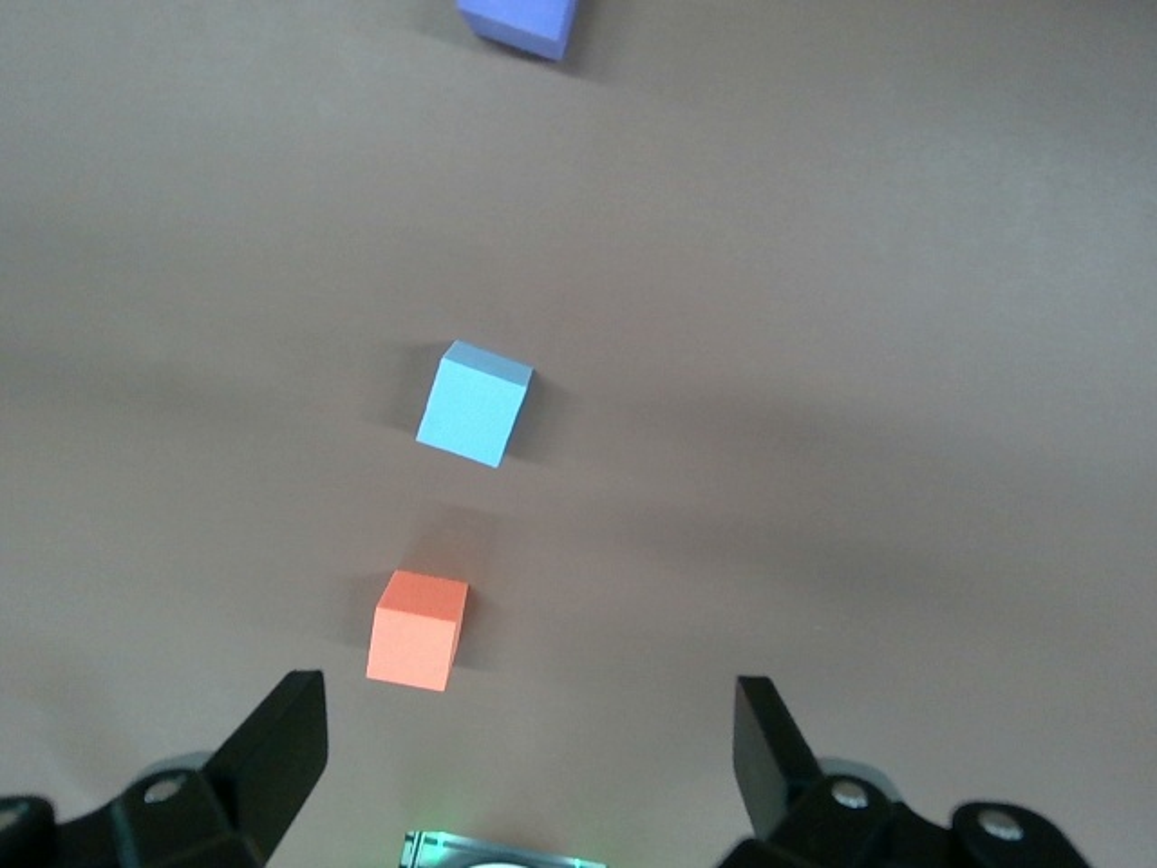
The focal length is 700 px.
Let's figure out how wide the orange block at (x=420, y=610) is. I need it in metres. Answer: About 0.063 m across.
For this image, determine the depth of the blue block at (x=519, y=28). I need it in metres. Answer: It's about 0.396 m away.
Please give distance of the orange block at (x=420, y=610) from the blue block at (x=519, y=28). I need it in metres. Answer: Estimated: 0.395 m.
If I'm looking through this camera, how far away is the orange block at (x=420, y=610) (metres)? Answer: The camera is 0.525 m from the orange block at (x=420, y=610).
